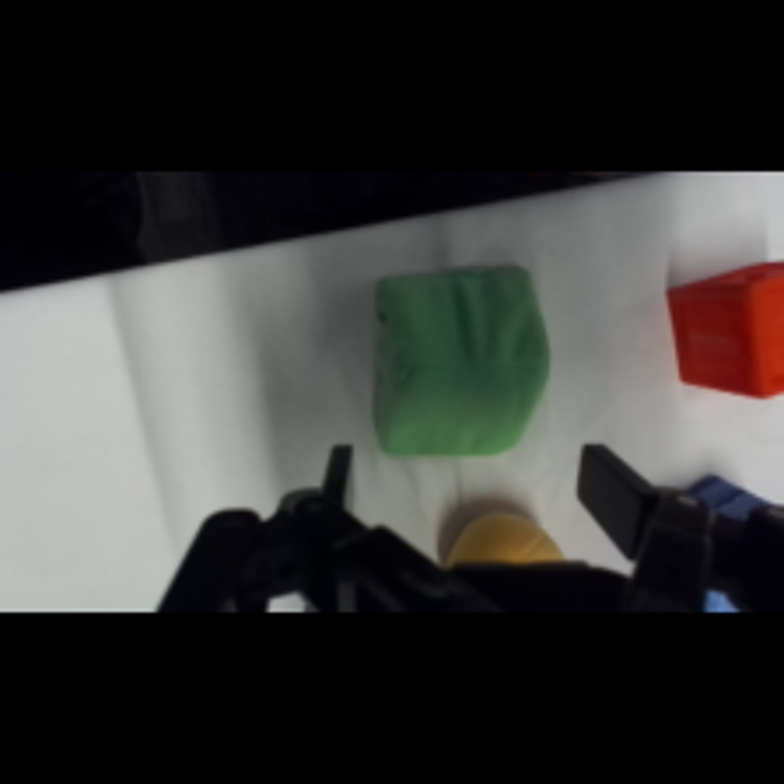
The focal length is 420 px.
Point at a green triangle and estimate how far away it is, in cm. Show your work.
Location: (460, 358)
Opposite edges: (462, 271), (462, 453)
Size in pixels = 453 - 271 = 182 px
Real size ≈ 9.1 cm
Distance = focal length * real size / size in pixels = 420 * 9.1 / 182 = 21.0 cm
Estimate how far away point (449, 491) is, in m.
0.247
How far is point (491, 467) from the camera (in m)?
0.247
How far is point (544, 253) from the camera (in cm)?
22.9
